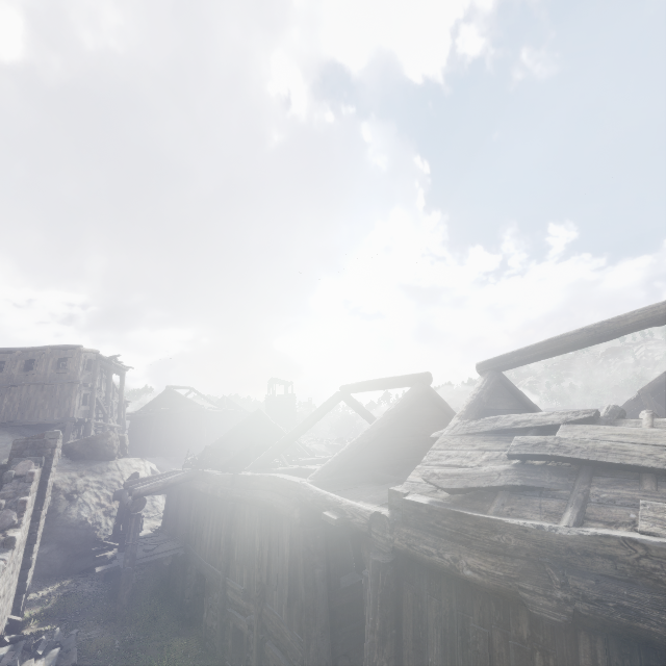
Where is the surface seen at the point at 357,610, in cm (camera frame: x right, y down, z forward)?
(54, 612, 735)

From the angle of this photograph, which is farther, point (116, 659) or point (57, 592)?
point (57, 592)

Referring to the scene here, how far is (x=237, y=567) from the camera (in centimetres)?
974

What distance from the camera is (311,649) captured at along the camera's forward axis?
6395 millimetres

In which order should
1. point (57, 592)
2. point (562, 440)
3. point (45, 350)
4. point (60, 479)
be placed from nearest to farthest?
point (562, 440)
point (57, 592)
point (60, 479)
point (45, 350)

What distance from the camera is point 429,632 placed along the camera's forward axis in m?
4.61

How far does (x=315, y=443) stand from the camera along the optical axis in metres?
36.5

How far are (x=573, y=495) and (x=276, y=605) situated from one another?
718 centimetres

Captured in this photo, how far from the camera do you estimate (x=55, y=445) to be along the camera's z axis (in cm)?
1301

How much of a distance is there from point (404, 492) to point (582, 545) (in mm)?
2627

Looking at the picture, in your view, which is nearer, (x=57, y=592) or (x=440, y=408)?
(x=440, y=408)

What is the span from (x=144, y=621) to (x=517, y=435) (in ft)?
47.0

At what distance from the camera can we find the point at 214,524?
11.9 m

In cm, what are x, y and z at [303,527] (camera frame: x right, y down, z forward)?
(-66, 429, 736)

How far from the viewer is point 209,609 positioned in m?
10.8

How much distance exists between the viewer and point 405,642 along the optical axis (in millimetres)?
4879

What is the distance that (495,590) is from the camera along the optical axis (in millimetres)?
3924

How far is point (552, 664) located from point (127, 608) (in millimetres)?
14847

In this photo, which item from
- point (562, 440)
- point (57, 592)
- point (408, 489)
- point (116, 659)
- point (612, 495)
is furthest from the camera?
point (57, 592)

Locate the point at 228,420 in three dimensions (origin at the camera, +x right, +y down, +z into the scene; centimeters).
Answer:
(-1452, 1220, 4622)

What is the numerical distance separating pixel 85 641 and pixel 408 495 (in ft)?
41.8

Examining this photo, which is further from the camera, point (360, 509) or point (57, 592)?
point (57, 592)

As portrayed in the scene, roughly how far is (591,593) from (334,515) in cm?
406
